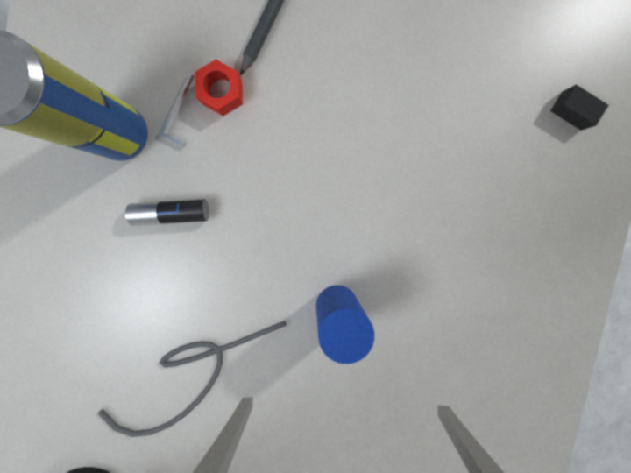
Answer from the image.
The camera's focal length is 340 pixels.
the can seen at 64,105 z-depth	21.1 cm
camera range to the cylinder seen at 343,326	24.8 cm
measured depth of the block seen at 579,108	30.9 cm
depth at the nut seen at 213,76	30.9 cm
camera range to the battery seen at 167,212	30.5 cm
